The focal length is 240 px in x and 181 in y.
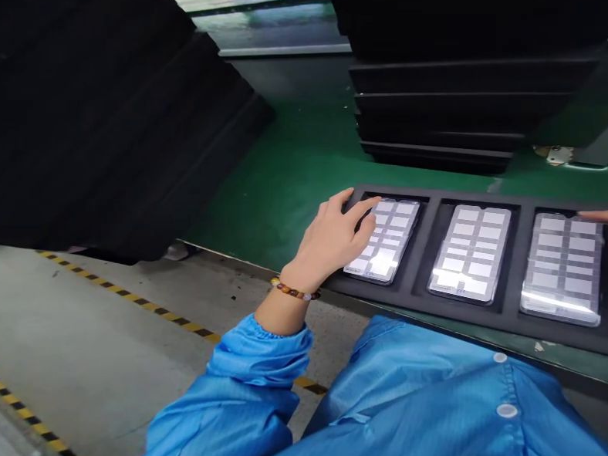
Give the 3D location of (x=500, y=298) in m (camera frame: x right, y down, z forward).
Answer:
(0.218, 0.106, 0.218)

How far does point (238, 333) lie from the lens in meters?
0.314

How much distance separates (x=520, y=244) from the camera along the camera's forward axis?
229mm

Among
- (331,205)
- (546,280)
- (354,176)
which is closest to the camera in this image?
(546,280)

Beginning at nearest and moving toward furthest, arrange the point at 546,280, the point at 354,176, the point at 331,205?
1. the point at 546,280
2. the point at 331,205
3. the point at 354,176

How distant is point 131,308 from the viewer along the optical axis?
1790 millimetres

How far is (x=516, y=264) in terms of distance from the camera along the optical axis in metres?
0.221

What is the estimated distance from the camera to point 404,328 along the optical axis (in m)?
0.390

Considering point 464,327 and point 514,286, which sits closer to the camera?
point 514,286

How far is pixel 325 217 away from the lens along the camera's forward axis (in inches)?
13.56

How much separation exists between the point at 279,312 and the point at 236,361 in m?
0.080

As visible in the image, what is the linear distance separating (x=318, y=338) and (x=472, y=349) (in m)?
0.873

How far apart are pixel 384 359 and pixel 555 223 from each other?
373 mm

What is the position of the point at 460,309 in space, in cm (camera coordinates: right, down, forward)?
(17.4, 12.3, 22.9)

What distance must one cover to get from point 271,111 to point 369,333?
0.650 metres

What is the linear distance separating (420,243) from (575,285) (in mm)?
184

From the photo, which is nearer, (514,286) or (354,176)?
(514,286)

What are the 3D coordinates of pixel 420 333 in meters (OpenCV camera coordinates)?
(0.193, 0.239, 0.358)

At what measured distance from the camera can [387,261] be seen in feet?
1.005

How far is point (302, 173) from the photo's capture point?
0.486 meters

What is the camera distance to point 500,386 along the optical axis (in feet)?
0.706

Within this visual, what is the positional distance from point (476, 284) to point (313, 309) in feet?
3.206
